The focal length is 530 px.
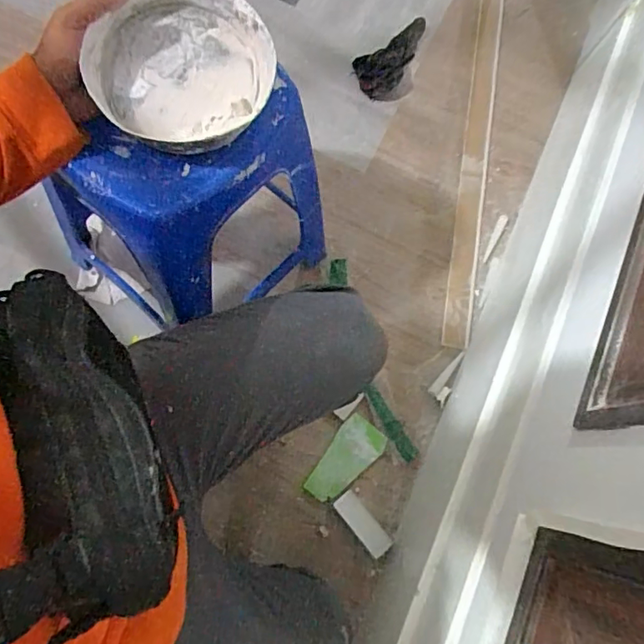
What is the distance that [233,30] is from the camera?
1.703 feet

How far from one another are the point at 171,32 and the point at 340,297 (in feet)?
1.161

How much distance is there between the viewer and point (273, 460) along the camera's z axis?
897 mm

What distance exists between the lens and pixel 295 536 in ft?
2.906

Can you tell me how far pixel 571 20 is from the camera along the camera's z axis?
1274 mm

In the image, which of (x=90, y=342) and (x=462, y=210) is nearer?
(x=90, y=342)

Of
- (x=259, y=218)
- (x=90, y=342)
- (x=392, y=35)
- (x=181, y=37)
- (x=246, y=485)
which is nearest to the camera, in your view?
(x=90, y=342)

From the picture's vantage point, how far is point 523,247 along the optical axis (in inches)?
40.59

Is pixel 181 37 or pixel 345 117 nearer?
pixel 181 37

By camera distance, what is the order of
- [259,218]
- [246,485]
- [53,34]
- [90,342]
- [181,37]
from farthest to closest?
[259,218] → [246,485] → [181,37] → [53,34] → [90,342]

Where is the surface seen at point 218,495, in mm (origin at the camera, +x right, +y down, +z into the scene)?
(-169, 282, 877)

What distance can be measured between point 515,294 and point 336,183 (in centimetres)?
40.3

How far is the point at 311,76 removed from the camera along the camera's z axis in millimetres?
1065

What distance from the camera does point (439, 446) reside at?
0.938 m

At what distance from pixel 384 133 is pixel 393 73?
0.134 m

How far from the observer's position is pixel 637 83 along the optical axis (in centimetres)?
87.7

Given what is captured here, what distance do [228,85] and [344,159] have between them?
1.900 ft

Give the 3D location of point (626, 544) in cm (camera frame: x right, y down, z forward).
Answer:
(21.8, 15.9, 41.1)

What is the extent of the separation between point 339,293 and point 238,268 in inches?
13.63

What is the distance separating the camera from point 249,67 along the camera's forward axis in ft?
1.730

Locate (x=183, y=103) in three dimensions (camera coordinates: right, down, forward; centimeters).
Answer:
(-13.6, -21.5, 50.4)

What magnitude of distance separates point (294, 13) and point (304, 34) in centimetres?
5.9

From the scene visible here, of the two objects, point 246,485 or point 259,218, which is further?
point 259,218
